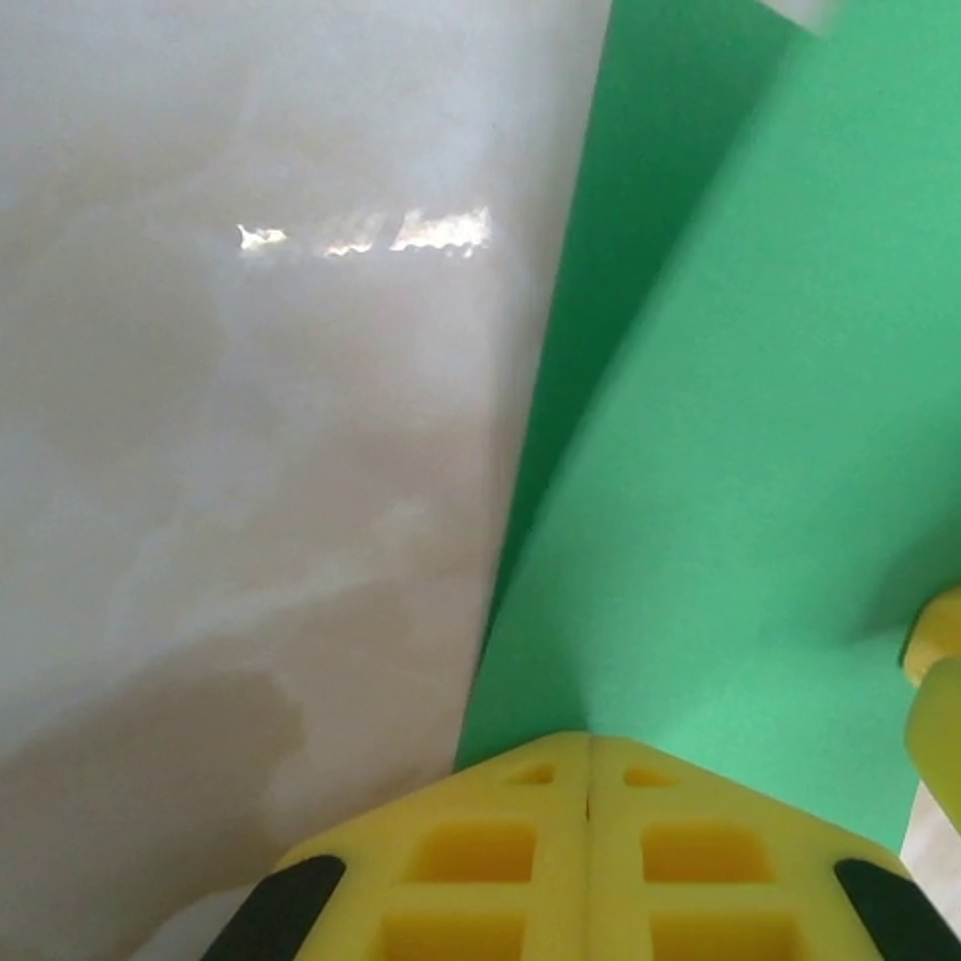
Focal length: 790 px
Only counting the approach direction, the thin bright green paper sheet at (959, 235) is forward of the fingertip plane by 3.3 centimeters.
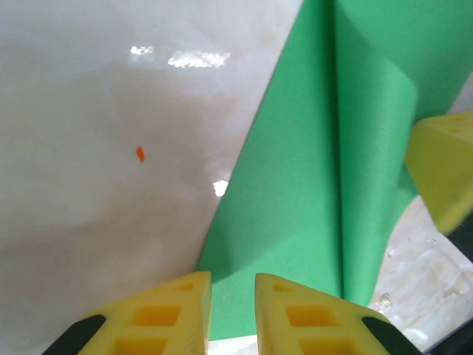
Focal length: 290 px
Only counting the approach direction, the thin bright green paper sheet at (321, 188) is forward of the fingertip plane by 2.7 centimeters.
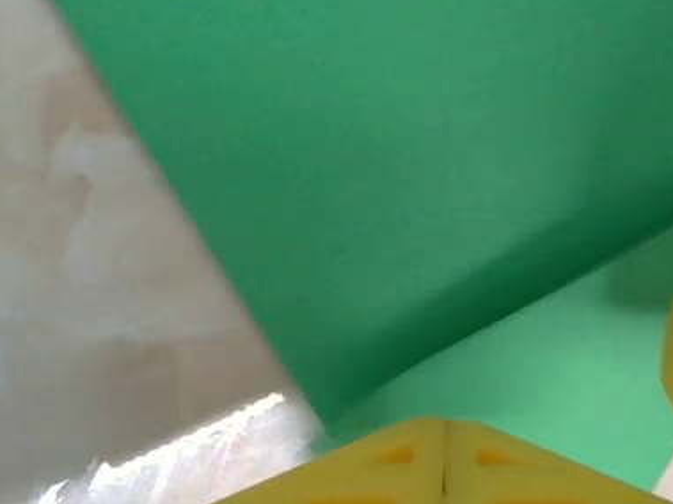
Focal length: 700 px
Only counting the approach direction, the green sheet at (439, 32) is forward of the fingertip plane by 3.3 centimeters.
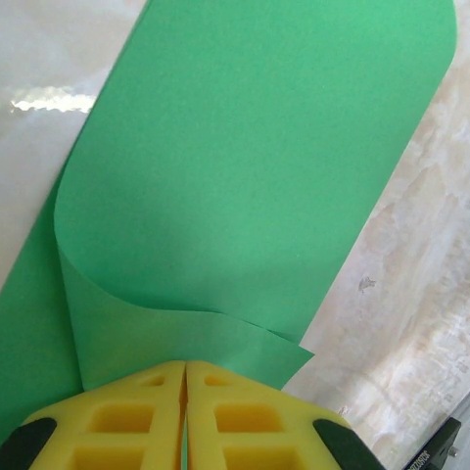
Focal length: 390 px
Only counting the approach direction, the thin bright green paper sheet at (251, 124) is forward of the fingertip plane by 1.4 centimeters.
